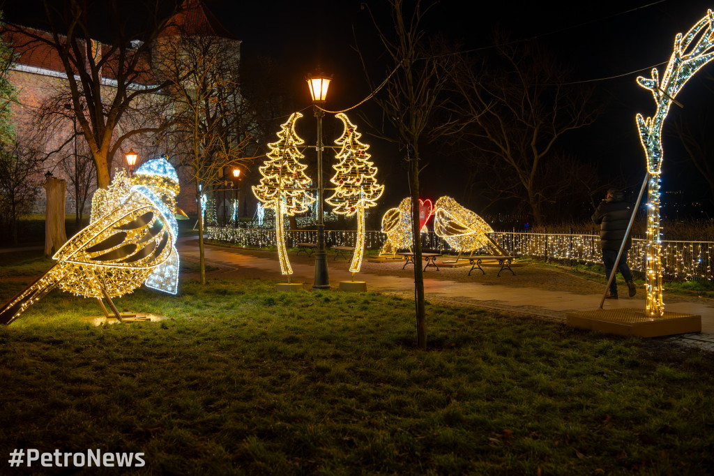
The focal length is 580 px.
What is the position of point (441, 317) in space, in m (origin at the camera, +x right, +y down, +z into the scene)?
(1.27, 1.20, 8.66)

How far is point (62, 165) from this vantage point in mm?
42438

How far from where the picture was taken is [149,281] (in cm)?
984

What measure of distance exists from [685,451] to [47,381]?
17.1 feet

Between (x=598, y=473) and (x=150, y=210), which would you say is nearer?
(x=598, y=473)

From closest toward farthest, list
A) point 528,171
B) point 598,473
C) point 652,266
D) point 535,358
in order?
point 598,473 < point 535,358 < point 652,266 < point 528,171

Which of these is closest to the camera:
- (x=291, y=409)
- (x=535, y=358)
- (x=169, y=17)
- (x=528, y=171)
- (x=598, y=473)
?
(x=598, y=473)

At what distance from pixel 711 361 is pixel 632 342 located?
95 cm

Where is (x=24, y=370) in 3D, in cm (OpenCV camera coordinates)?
(-327, 130, 568)

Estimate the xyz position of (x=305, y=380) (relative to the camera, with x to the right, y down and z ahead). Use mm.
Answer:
(-487, 1348, 5484)

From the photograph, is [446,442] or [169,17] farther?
[169,17]

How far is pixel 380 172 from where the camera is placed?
38.6 metres

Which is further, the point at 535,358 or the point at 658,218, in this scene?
the point at 658,218

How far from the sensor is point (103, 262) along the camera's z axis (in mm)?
8570

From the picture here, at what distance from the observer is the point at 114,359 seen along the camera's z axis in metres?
6.28

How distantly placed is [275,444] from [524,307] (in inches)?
265

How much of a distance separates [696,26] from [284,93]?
100ft

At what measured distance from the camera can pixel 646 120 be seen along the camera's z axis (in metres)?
7.62

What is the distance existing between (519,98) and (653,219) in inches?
884

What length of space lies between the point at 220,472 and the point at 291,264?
1675 centimetres

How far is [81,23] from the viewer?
1706 centimetres

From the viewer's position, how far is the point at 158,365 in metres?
6.03

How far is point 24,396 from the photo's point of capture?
4.88m
